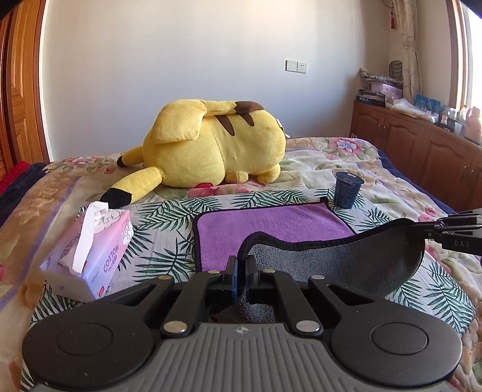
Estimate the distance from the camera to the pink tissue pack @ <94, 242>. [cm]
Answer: I'd estimate 24.1 cm.
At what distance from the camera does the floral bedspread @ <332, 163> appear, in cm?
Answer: It's roughly 74.6 cm from the lens.
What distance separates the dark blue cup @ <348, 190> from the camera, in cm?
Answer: 43.4 cm or so.
